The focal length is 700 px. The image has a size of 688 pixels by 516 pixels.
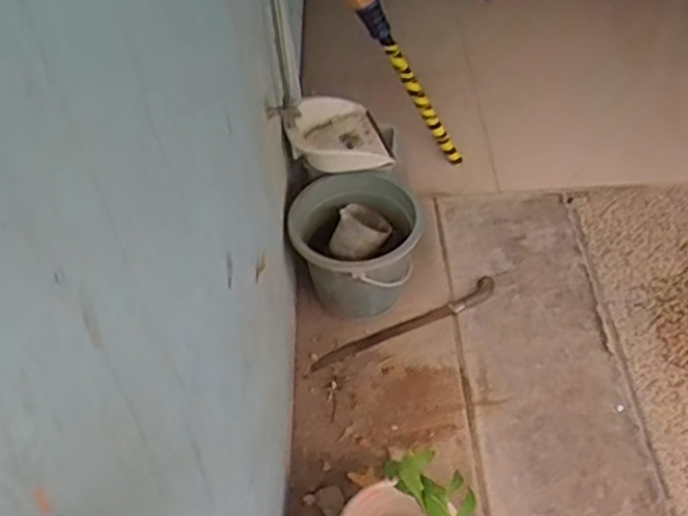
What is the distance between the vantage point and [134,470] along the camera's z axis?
564 mm

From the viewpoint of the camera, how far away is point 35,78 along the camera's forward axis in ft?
1.39

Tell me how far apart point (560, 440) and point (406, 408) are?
0.35 m

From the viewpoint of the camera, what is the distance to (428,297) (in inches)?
72.33

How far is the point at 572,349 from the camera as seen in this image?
1728 mm

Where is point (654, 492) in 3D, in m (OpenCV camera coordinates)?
(0.664, 0.500, 1.490)

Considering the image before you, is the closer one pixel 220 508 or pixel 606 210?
pixel 220 508

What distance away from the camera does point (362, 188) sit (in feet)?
5.63

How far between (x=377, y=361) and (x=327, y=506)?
393 millimetres

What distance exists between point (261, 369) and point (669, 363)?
1051mm

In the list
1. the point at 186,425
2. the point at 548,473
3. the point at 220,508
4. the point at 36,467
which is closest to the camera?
the point at 36,467

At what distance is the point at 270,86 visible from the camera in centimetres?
155.6

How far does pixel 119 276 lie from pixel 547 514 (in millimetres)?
1236

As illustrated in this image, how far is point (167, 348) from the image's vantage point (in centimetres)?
67.9

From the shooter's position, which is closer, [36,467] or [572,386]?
[36,467]

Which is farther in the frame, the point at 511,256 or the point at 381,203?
the point at 511,256

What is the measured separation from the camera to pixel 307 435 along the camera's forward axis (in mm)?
1609

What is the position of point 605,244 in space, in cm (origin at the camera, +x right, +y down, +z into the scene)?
(72.9, -3.9, 194.5)

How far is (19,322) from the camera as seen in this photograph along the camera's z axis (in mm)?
384

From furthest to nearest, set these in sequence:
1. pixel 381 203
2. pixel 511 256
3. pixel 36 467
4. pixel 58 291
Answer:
pixel 511 256 → pixel 381 203 → pixel 58 291 → pixel 36 467

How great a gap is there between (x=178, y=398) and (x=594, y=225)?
5.180 ft

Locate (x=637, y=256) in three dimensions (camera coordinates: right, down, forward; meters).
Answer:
(0.803, -0.004, 1.910)

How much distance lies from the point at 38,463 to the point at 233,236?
0.66 metres
